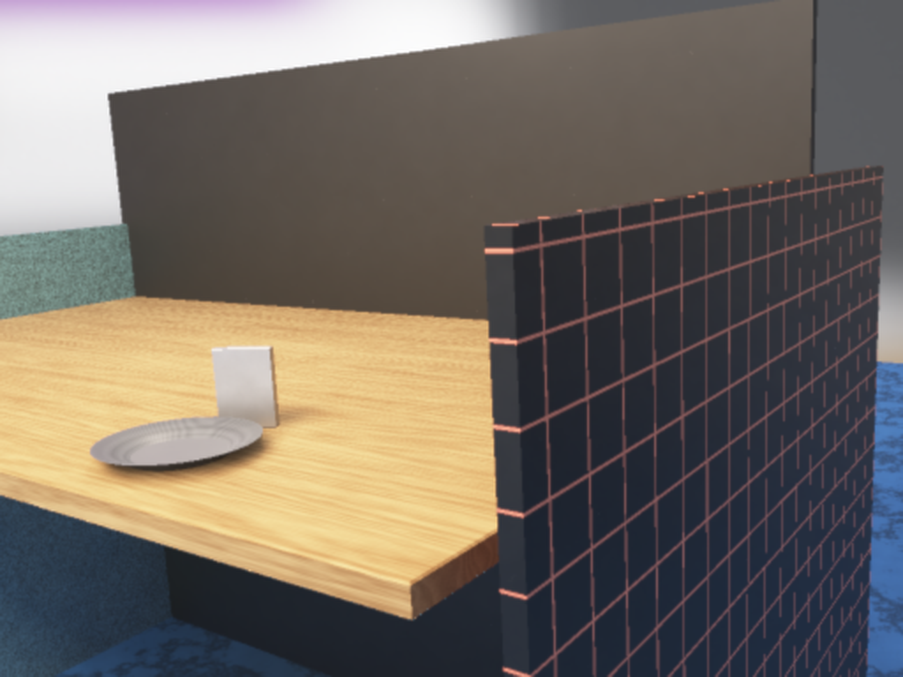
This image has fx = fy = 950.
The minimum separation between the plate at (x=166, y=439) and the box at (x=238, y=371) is 0.5in.
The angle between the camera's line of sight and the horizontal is 11 deg.
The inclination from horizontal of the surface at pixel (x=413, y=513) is 0 deg.
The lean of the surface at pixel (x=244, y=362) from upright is 0 deg.
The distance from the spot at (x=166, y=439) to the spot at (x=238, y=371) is 4.4in.
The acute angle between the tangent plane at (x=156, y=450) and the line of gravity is 88 deg.
